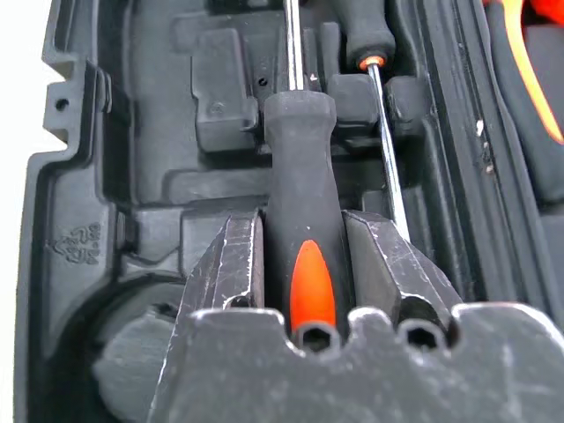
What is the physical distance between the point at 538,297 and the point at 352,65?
96 millimetres

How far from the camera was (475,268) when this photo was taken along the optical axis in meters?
0.10

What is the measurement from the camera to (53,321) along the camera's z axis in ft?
0.34

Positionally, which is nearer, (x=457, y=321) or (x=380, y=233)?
(x=457, y=321)

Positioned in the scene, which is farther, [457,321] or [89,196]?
[89,196]

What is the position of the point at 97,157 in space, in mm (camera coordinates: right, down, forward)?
(-62, -17, 117)

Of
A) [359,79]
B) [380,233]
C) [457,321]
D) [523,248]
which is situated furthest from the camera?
[359,79]

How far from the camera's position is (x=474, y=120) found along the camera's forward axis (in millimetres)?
110

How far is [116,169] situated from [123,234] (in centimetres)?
2.6

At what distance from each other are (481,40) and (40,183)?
15.3cm

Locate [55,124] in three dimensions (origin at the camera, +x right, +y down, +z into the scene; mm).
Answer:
(-75, -27, 114)

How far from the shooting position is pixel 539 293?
9.7 cm

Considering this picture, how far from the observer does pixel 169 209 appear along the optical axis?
11.9cm

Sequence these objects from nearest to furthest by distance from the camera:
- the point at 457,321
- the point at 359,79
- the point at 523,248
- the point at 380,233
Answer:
1. the point at 457,321
2. the point at 380,233
3. the point at 523,248
4. the point at 359,79

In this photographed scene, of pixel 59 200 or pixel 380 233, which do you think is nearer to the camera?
pixel 380 233

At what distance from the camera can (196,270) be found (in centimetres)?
6.9

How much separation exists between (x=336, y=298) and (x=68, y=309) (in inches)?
3.21

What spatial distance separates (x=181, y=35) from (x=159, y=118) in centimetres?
4.0

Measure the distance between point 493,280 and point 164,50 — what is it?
5.84 inches

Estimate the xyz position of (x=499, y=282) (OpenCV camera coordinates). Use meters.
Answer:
(0.062, 0.021, 0.098)

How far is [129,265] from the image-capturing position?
0.369ft

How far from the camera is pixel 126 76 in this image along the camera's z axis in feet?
0.47

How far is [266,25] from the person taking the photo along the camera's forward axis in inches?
5.70
